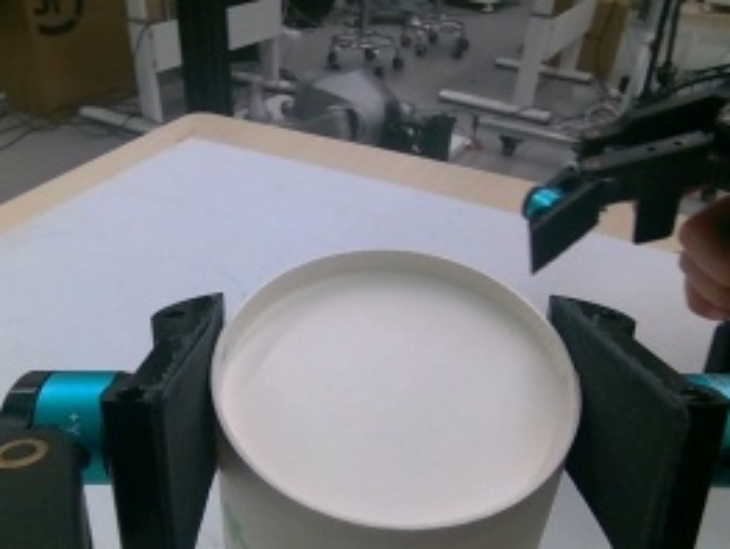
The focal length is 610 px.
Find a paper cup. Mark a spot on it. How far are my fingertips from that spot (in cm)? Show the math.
Where the fingertips would meet: at (383, 373), depth ≈ 11.4 cm
Paper cup: at (394, 380), depth ≈ 9.4 cm
Forward = object depth - fingertip depth = 9.4 - 11.4 = -2.0 cm
Right of the fingertips ≈ 0.0 cm
Down from the fingertips ≈ 0.0 cm
Distance = sqrt(forward^2 + right^2 + down^2) = sqrt((-2.0)^2 + 0.0^2 + 0.0^2) = 2.0 cm
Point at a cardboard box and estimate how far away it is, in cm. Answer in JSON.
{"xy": [62, 57], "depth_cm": 228.7}
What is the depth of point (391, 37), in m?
3.426
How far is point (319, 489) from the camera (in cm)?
8.0
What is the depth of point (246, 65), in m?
2.813
